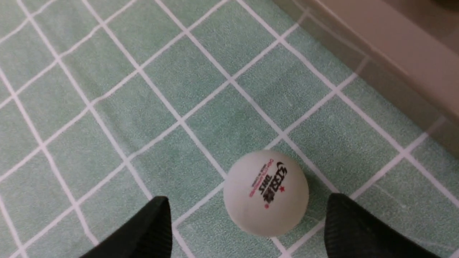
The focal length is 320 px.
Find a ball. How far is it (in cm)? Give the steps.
Position in the image: (265, 186)
Edge pixels: (266, 150), (266, 236)
Apparent span = 236 - 150 = 86 px
True span ≈ 4.0 cm
Depth = focal length × true span / apparent span = 320 × 4.0 / 86 = 14.9 cm
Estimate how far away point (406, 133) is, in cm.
17.5
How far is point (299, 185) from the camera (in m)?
0.151
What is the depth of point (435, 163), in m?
0.168
